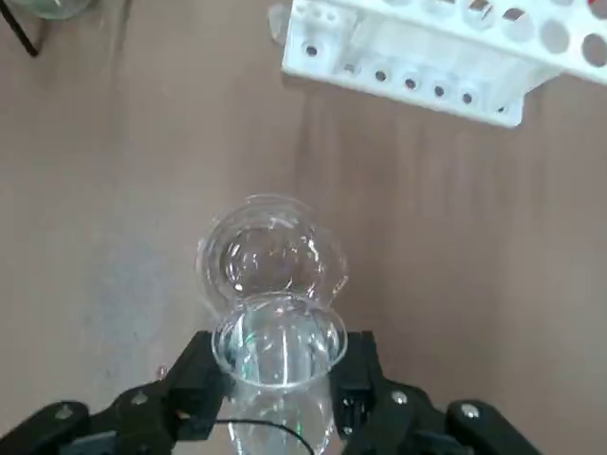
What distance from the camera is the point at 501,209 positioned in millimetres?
331

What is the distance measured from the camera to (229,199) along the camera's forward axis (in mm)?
291

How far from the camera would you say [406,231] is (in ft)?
1.03

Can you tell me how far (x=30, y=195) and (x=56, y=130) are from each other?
5.2cm

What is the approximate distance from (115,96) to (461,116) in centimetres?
29.2

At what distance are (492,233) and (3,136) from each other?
40.0 centimetres

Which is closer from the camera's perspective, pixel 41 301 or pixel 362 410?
pixel 362 410

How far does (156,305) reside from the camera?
0.28 m

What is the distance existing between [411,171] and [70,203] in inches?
10.74

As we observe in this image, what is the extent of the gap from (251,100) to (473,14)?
0.17 m

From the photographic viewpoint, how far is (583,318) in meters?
0.34

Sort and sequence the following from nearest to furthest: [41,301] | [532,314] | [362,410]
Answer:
[362,410] < [41,301] < [532,314]

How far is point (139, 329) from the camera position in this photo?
0.27 meters

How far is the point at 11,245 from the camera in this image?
0.26 metres

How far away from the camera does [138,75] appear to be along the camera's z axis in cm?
28.6

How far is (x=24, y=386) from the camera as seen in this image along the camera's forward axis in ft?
0.85

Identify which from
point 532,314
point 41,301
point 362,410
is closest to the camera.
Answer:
point 362,410

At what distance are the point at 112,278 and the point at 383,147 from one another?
241mm

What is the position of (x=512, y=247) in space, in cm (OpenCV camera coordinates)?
(18.7, 1.5, 33.0)

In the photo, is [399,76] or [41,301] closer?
[41,301]

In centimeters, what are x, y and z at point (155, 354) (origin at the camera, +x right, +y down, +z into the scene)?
(-11.4, 9.2, 27.4)

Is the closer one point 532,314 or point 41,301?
point 41,301

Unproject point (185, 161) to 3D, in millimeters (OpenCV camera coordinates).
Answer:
(-95, -55, 287)
